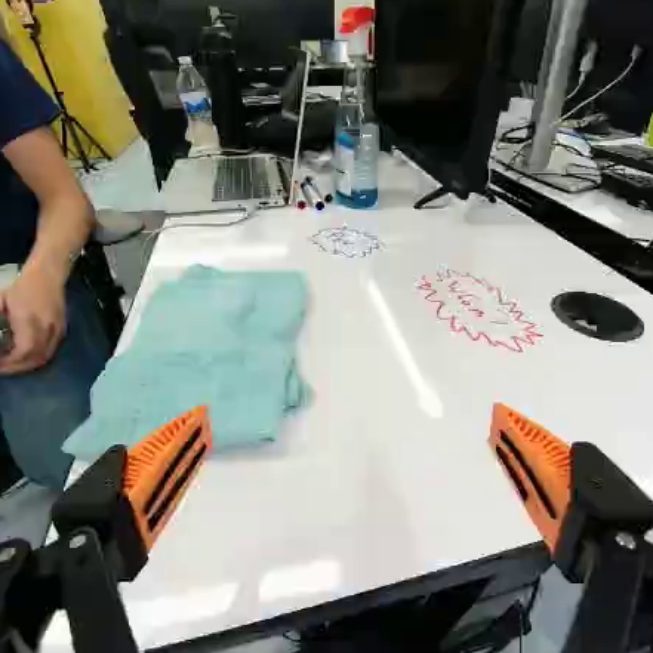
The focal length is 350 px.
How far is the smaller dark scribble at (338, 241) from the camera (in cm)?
51.7
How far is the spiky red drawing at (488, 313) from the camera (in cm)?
38.3
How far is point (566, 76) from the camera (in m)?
0.66
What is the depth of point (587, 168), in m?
0.77
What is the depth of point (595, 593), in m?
0.09
